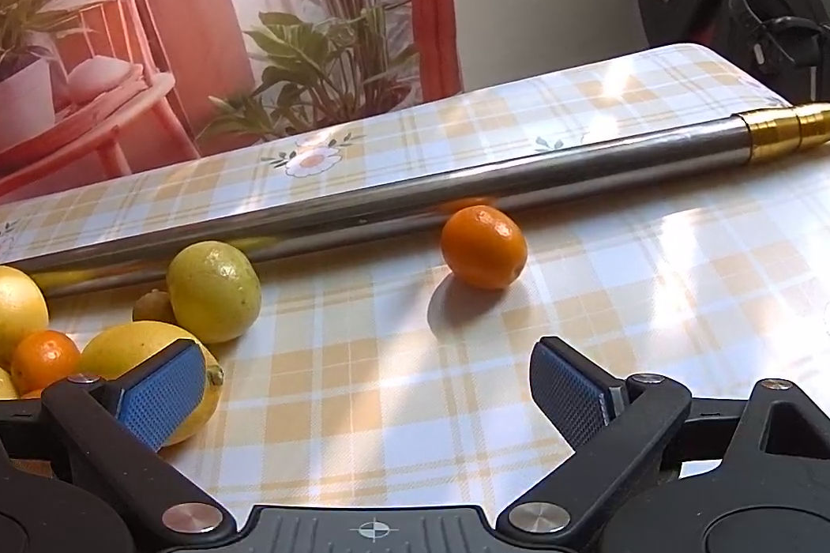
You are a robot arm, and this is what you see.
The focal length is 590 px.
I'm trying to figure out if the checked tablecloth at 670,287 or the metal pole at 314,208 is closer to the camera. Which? the checked tablecloth
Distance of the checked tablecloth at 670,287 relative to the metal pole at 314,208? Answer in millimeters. 179 millimeters
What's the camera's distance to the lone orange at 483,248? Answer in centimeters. 25.4 centimeters
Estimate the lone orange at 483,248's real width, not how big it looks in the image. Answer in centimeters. 4.2 centimeters
